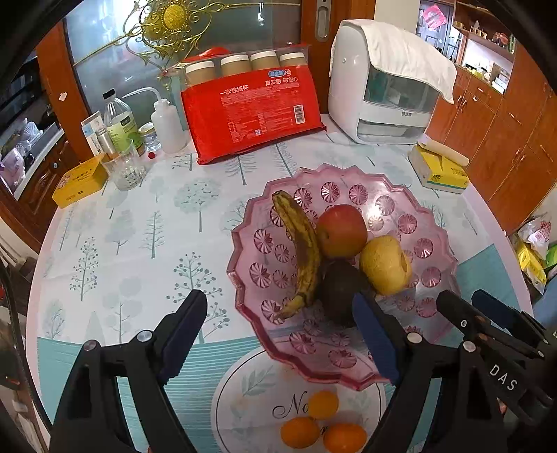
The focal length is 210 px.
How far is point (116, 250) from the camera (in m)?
0.287
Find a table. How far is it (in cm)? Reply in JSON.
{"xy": [139, 229], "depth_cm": 31.0}
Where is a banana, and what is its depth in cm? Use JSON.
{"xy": [302, 244], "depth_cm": 24.8}
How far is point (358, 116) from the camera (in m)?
0.369
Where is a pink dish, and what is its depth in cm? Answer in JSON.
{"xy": [415, 237], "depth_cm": 25.4}
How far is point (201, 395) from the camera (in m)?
0.185
